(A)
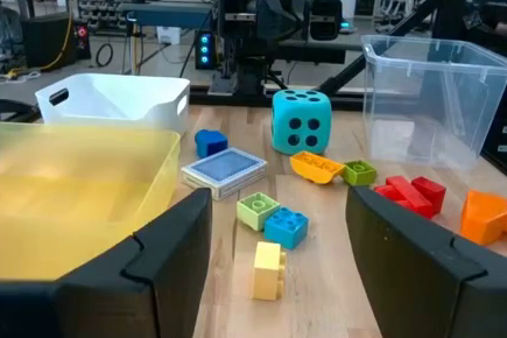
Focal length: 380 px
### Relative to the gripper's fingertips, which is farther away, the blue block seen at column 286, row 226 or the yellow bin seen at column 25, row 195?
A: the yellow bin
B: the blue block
A

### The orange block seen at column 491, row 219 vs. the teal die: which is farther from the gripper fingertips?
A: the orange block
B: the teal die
B

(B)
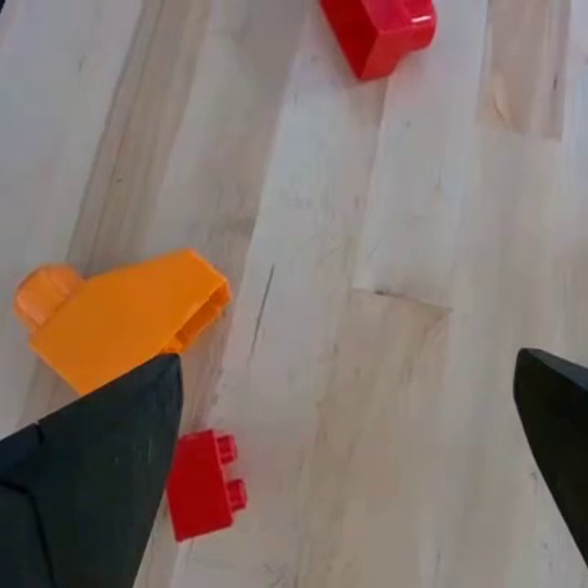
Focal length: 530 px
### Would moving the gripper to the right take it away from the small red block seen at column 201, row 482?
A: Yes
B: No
A

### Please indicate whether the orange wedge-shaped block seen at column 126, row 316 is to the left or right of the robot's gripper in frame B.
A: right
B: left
B

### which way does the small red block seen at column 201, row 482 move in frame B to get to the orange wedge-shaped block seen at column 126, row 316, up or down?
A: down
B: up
B

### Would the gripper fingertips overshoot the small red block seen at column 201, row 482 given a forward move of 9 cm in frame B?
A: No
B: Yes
B

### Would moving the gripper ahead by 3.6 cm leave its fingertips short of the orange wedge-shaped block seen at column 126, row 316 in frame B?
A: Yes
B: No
A

